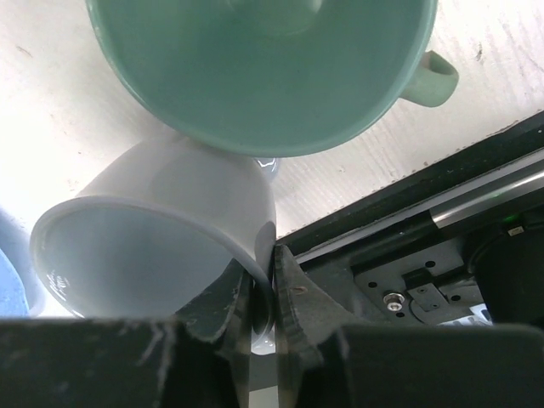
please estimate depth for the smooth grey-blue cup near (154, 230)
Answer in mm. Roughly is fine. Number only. 160
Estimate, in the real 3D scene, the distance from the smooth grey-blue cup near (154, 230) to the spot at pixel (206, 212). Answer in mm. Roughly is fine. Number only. 64
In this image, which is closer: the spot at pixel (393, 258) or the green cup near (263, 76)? green cup near (263, 76)
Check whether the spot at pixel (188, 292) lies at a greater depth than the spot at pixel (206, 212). Yes.
